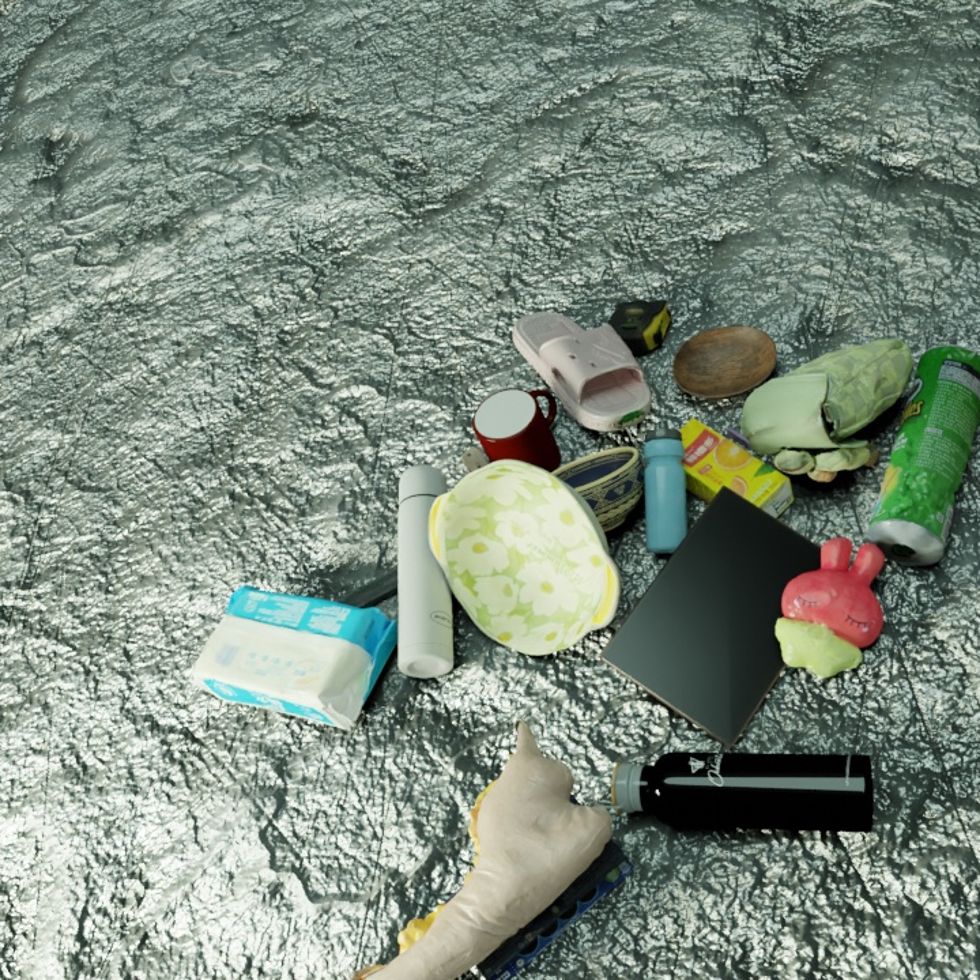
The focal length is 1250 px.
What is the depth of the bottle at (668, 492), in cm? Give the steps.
Opposite edges: (663, 429), (668, 554)
Actual size parallel to the image plane: about 12.4 cm
Apparent size = sqrt((668 - 663)^2 + (554 - 429)^2) = 125 px
Distance from the camera = focal length * actual size / apparent size = 1250 * 12.4 / 125 = 124.0 cm
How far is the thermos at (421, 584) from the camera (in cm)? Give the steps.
Opposite edges: (425, 465), (425, 678)
Actual size parallel to the image plane: about 21.4 cm
Apparent size = 678 - 465 = 213 px
Distance from the camera = focal length * actual size / apparent size = 1250 * 21.4 / 213 = 125.6 cm
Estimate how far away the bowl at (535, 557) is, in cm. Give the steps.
Opposite edges: (480, 468), (570, 647)
Actual size parallel to the image plane: about 19.1 cm
Apparent size = sqrt((570 - 480)^2 + (647 - 468)^2) = 200 px
Distance from the camera = focal length * actual size / apparent size = 1250 * 19.1 / 200 = 119.4 cm
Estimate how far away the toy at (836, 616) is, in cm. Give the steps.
Opposite edges: (829, 539), (829, 677)
Actual size parallel to the image plane: about 12.3 cm
Apparent size = 677 - 539 = 138 px
Distance from the camera = focal length * actual size / apparent size = 1250 * 12.3 / 138 = 111.4 cm
